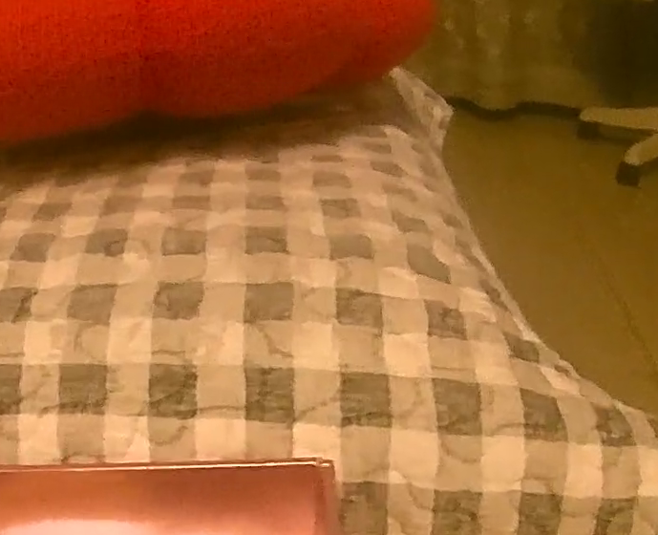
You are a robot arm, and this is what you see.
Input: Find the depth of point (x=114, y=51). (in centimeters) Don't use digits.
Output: twenty-nine centimetres
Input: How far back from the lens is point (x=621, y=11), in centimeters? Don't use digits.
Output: one hundred sixty-three centimetres
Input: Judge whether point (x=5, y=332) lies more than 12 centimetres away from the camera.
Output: yep
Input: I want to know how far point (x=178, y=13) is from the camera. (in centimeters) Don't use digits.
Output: twenty-nine centimetres
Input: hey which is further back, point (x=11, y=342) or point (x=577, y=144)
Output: point (x=577, y=144)
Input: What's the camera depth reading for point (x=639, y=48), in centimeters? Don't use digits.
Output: one hundred sixty-five centimetres
